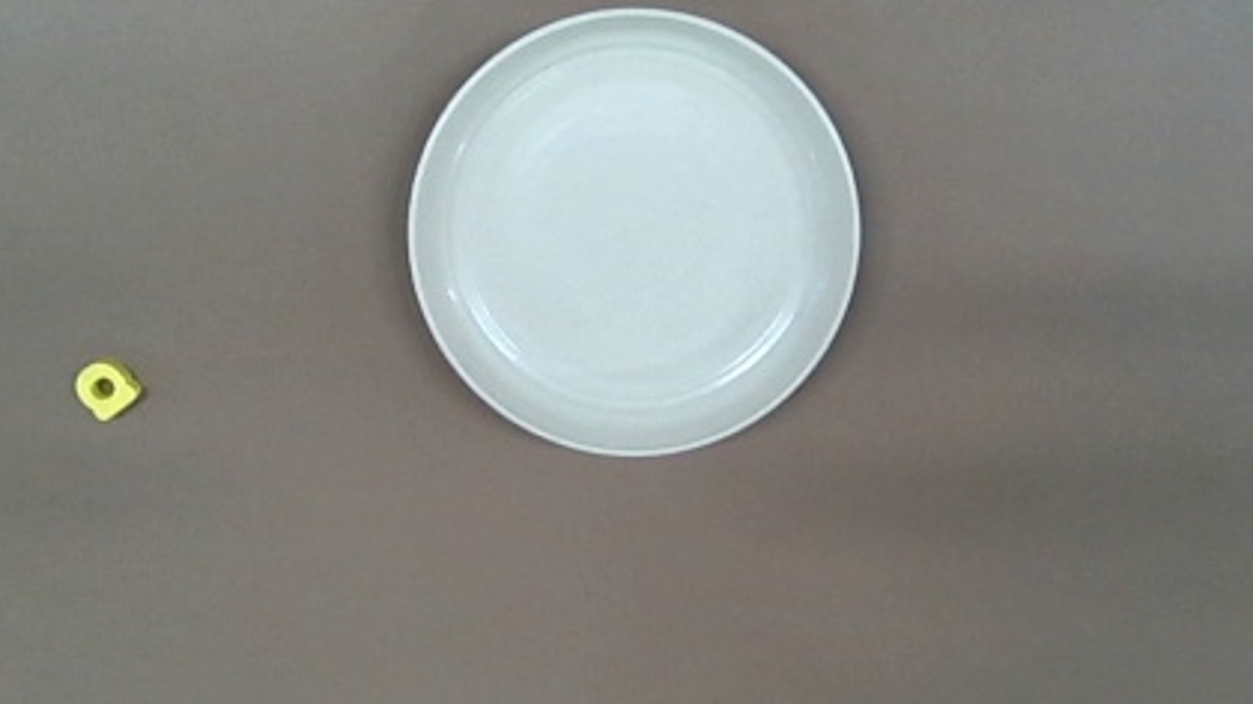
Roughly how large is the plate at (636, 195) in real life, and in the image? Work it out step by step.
True span: about 19.7 cm
Edges: (410, 232), (857, 232)
Span in pixels = 857 - 410 = 447 px
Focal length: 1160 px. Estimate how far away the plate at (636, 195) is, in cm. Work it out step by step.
Depth = focal length * true span / span in pixels = 1160 * 19.7 / 447 = 51.1 cm
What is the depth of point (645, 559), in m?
0.577
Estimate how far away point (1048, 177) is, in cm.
52.5
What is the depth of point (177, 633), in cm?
58.9
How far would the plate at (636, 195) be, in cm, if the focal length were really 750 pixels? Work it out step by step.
Depth = focal length * true span / span in pixels = 750 * 19.7 / 447 = 33.1 cm
